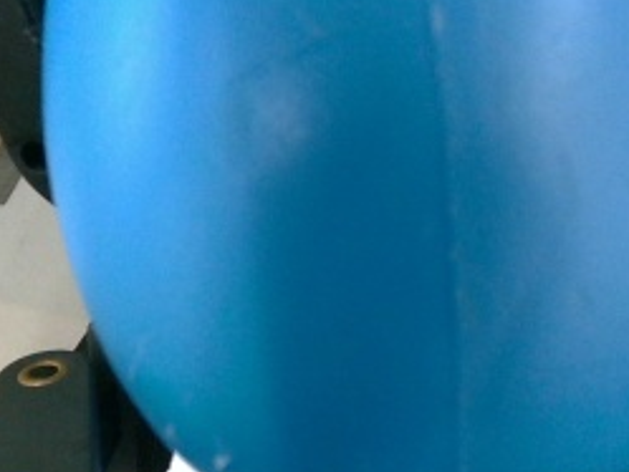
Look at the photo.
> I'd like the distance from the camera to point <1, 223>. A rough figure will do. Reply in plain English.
Looks like 1.20 m.
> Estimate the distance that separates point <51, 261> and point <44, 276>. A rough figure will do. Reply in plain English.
Around 0.04 m, point to point.
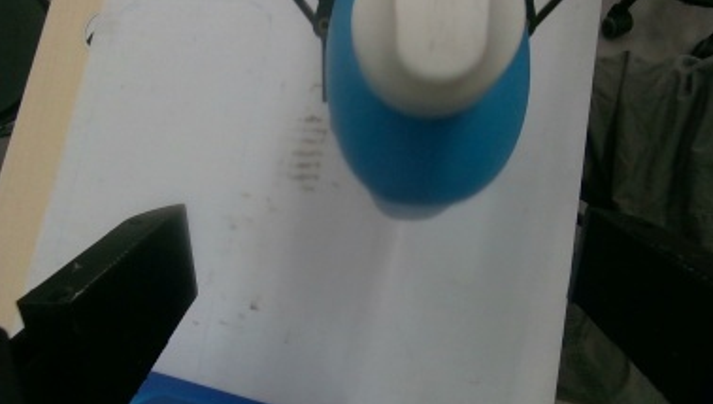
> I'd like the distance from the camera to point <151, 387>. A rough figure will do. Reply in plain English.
Looks like 0.32 m.
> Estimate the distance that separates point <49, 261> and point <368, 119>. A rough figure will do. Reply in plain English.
Around 0.44 m, point to point.
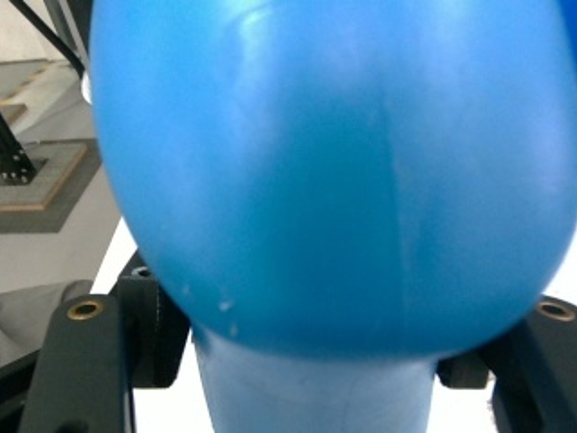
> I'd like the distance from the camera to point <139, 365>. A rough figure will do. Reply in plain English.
Looks like 0.07 m.
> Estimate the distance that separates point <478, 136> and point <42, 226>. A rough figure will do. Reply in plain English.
Around 1.50 m, point to point.
